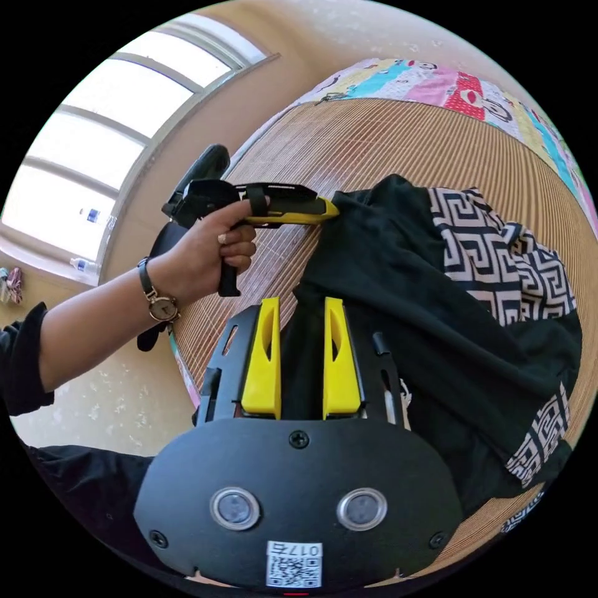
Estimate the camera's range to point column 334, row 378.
Roughly 0.069 meters from the viewpoint.

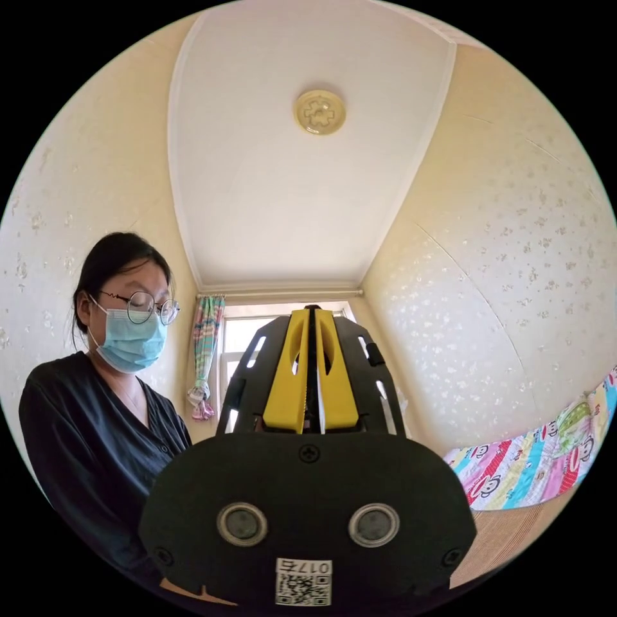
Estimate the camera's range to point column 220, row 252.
Roughly 1.908 meters from the viewpoint.

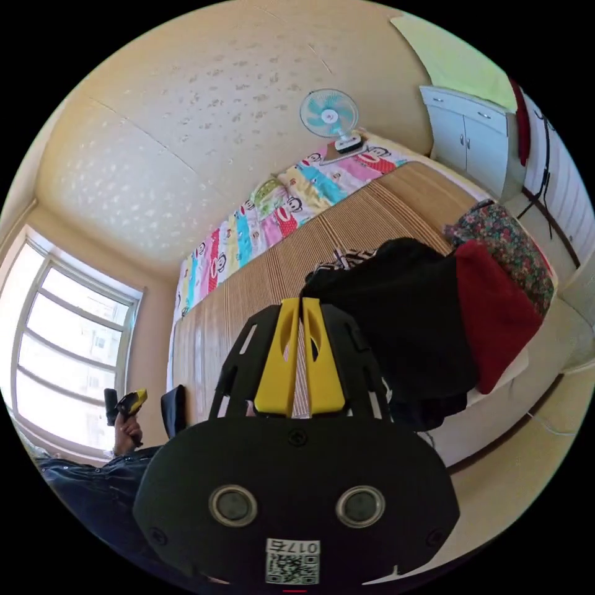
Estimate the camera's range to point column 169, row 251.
Roughly 1.528 meters from the viewpoint.

